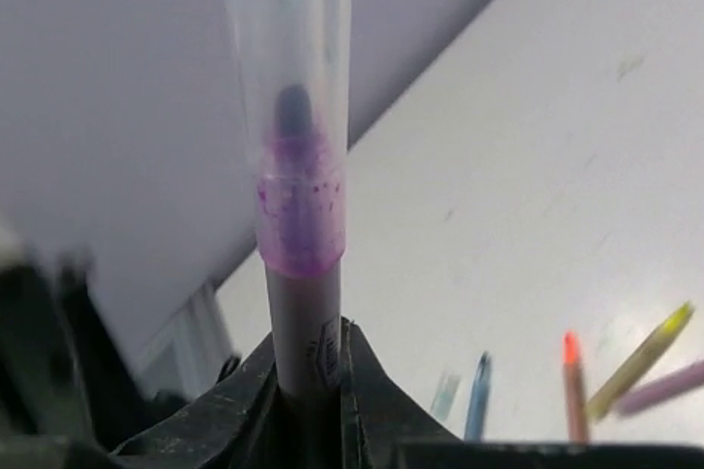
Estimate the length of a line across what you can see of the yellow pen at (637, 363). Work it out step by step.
Actual size ≈ 10.7 cm
Edge pixels: (588, 417), (691, 306)
Apparent size = √((691 - 588)² + (417 - 306)²) = 151 px
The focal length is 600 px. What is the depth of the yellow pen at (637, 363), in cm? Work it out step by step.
Distance = focal length · actual size / apparent size = 600 · 10.7 / 151 = 42.5 cm
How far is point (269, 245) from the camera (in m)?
0.081
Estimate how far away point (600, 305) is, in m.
0.467
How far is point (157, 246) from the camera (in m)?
0.806
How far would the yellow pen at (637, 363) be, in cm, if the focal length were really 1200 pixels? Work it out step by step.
Distance = focal length · actual size / apparent size = 1200 · 10.7 / 151 = 85.0 cm
